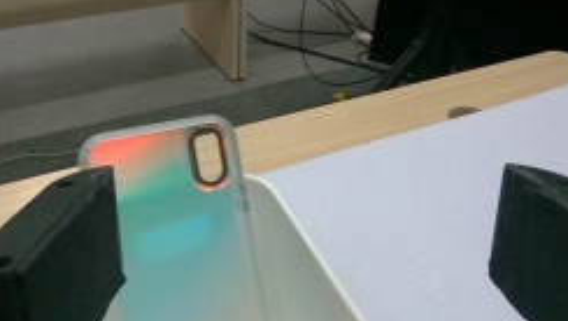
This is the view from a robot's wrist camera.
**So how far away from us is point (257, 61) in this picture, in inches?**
Its depth is about 79.2in.

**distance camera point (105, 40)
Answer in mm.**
Roughly 2114mm.

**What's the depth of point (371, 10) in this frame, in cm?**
That's 200.0cm.

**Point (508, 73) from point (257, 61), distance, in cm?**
Estimated: 146.3cm.

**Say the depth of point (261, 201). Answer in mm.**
Somewhere near 255mm.

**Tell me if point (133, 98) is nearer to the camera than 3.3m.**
Yes

